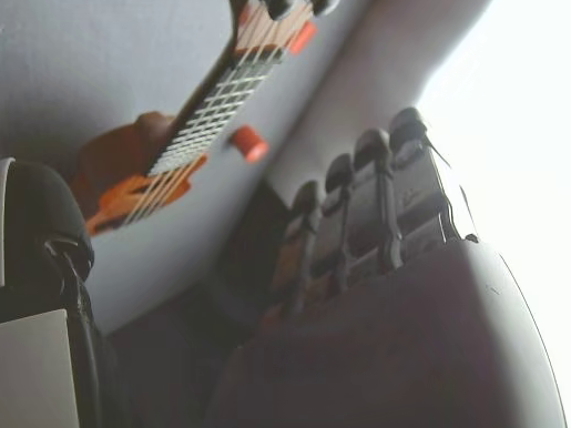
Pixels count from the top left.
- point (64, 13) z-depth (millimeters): 201
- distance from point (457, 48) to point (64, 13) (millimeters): 346
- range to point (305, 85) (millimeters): 434
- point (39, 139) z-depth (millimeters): 248
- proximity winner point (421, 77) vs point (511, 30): point (511, 30)
